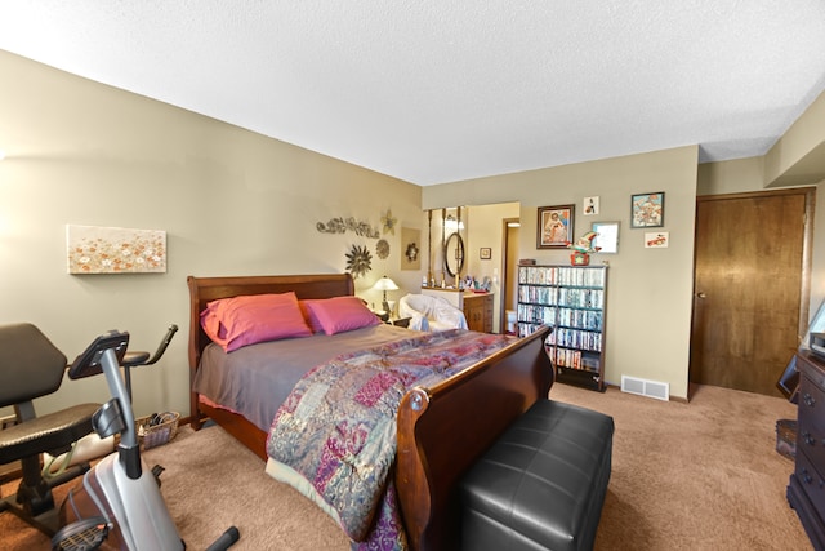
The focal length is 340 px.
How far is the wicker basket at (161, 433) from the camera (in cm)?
246.1
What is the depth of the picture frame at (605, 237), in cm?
371.3
